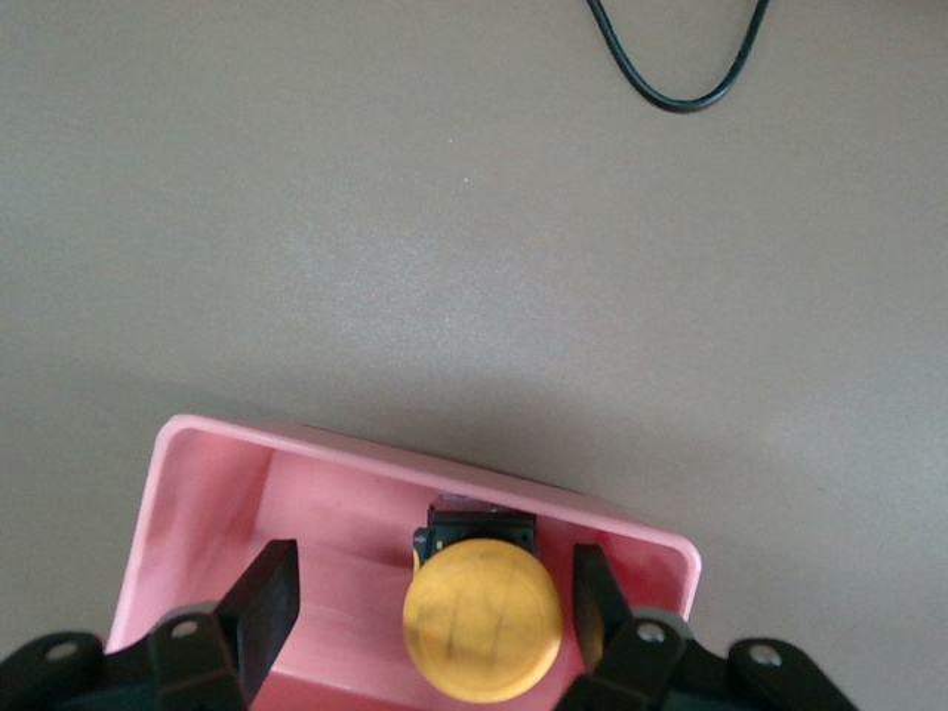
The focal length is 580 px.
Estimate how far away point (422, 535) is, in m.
0.165
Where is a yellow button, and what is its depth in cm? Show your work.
Location: (482, 615)
Edges: (403, 620), (562, 620)
Span in pixels = 562 - 403 = 159 px
Actual span ~ 3.9 cm
Distance from the camera = focal length * actual span / span in pixels = 580 * 3.9 / 159 = 14.2 cm
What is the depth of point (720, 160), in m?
0.219
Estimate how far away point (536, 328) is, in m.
0.218
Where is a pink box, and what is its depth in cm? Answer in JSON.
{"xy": [231, 488], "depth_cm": 18.7}
